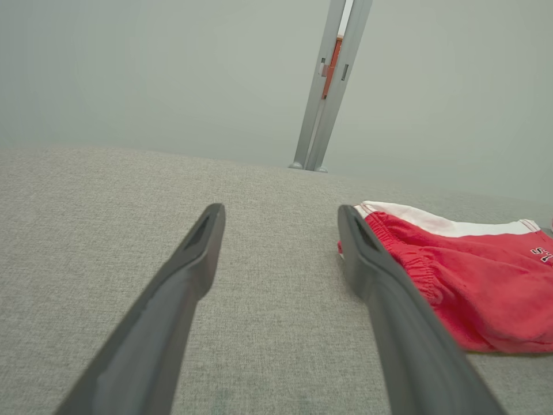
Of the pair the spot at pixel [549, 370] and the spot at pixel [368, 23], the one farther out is the spot at pixel [368, 23].
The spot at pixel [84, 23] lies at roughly 53.1 cm from the camera.
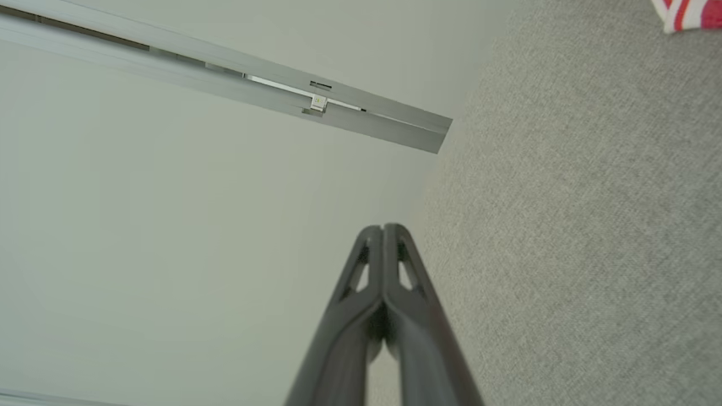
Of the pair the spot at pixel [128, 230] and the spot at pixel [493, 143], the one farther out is the spot at pixel [128, 230].
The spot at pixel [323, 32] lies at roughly 63.8 cm from the camera.
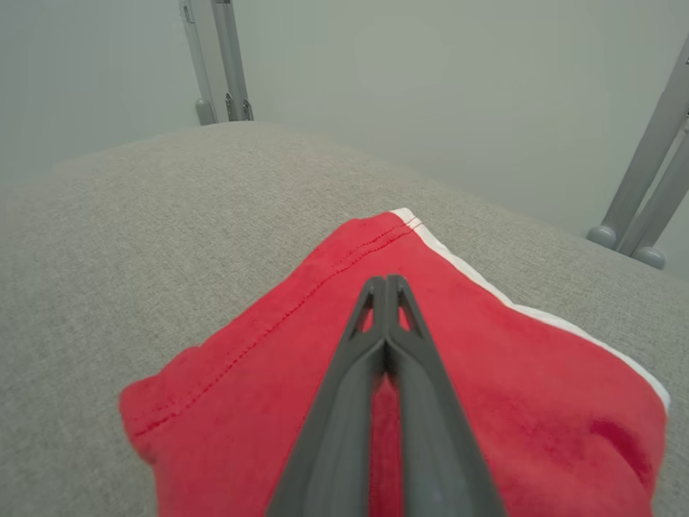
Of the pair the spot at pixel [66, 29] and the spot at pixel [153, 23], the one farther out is the spot at pixel [153, 23].
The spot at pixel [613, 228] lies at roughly 49.4 cm from the camera.
